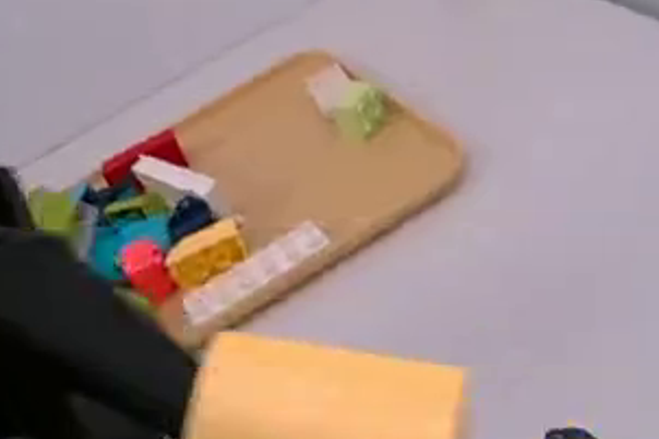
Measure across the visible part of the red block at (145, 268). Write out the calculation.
Physical size ≈ 4.1 cm
Edges: (133, 243), (162, 300)
Size in the image = √((162 - 133)² + (300 - 243)²) = 64 px
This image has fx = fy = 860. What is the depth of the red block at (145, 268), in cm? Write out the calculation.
Depth = focal length · physical size / size in the image = 860 · 4.1 / 64 = 55.1 cm
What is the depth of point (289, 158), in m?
0.637
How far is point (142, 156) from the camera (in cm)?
64.6
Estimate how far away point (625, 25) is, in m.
0.607
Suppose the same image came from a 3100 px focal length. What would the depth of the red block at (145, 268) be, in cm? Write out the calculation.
Depth = focal length · physical size / size in the image = 3100 · 4.1 / 64 = 198.6 cm
